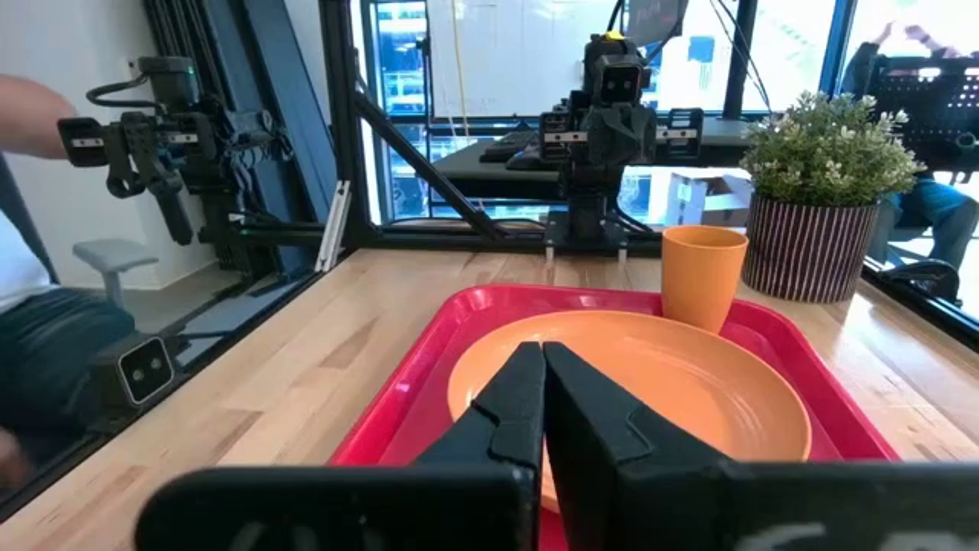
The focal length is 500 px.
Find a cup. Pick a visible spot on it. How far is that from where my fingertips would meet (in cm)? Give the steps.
Where the fingertips would meet: at (543, 362), depth: about 10.9 cm
Cup: at (702, 276), depth: about 46.6 cm
Ahead = object depth - fingertip depth = 46.6 - 10.9 = 35.7 cm
Right of the fingertips: about 18.4 cm
Down from the fingertips: about -2.0 cm
Straight-line distance = sqrt(ahead^2 + right^2 + down^2) = sqrt(35.7^2 + 18.4^2 + (-2.0)^2) = 40.2 cm
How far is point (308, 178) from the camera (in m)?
2.987
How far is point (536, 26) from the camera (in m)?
3.000
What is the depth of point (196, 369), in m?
0.445
